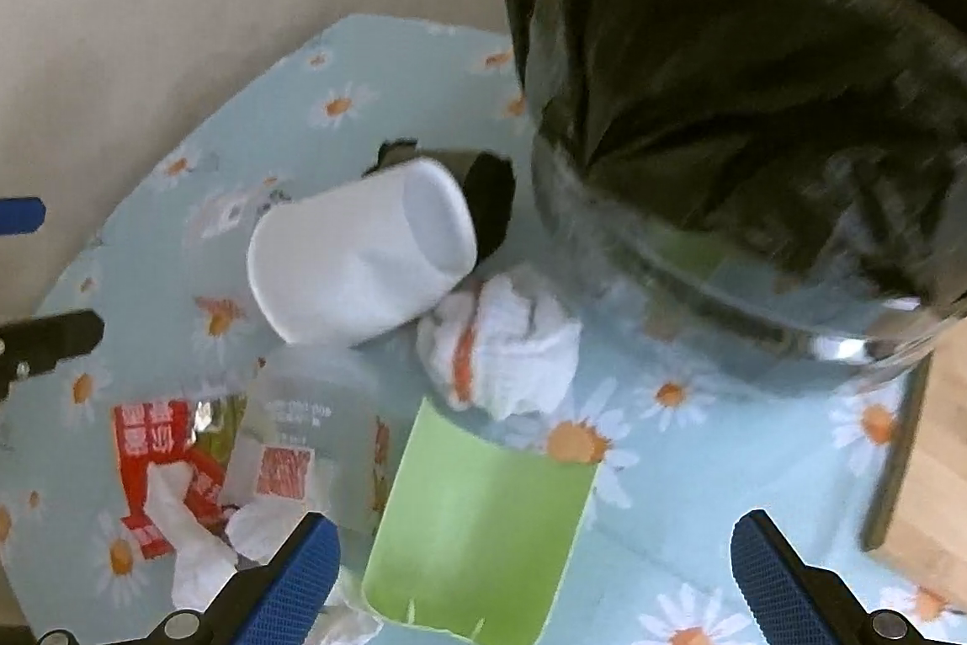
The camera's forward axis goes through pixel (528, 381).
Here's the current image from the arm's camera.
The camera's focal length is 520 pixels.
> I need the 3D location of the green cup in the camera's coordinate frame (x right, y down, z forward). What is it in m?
(-0.019, 0.064, 0.194)
